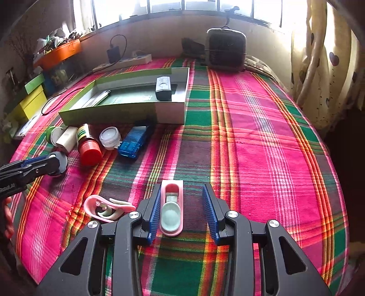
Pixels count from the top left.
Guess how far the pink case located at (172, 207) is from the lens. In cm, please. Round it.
Estimated at 11 cm.
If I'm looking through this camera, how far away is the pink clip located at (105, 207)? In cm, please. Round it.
I'd estimate 11 cm.
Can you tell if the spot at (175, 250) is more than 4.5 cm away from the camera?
Yes.
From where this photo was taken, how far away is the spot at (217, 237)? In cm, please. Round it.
That's 7 cm.
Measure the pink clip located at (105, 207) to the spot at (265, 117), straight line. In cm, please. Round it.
I get 25 cm.
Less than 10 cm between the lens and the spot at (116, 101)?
No.
